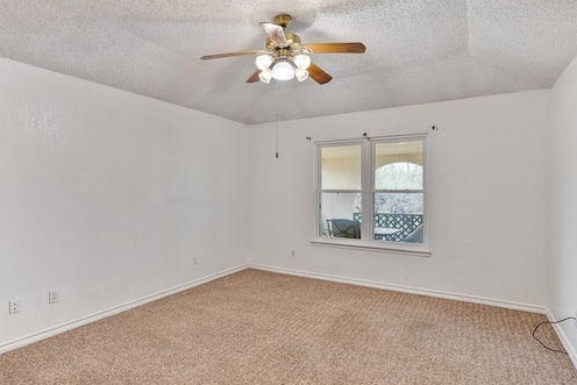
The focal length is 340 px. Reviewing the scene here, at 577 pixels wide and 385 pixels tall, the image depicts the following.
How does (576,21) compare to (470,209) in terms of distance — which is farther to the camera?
(470,209)

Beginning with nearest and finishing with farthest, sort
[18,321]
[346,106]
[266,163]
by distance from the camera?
[18,321] → [346,106] → [266,163]

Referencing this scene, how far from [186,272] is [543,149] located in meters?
4.33

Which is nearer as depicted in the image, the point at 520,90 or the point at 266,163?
the point at 520,90

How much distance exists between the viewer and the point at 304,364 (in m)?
2.57

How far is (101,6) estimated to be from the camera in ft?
7.61

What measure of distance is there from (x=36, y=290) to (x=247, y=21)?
2.87 m

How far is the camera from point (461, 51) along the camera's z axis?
3.22 metres

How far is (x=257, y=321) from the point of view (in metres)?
3.37

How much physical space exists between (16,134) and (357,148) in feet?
12.8

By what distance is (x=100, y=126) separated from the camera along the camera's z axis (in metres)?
3.35

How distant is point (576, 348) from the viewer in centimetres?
268

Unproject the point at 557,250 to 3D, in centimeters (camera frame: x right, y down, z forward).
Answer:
(251, 54, 335)

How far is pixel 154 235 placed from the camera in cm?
394

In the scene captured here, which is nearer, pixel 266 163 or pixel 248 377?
pixel 248 377

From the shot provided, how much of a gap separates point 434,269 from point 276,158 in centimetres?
270

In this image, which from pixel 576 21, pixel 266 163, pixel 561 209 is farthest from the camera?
pixel 266 163

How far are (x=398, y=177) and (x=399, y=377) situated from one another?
2.72 meters

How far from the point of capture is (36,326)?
284 cm

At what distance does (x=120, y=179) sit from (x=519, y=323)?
4280 mm

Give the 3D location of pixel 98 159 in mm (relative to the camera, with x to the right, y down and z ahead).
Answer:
(-1924, -330, 3331)

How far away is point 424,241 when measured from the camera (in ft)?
14.5

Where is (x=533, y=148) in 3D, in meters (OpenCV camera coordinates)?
(2.59, -0.47, 3.79)
